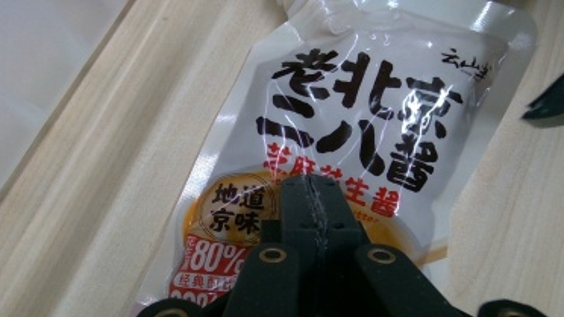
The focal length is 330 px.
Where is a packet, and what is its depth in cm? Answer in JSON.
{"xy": [354, 106], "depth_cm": 10.4}
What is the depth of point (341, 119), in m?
0.105
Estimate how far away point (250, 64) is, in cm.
12.4
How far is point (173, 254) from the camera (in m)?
0.107
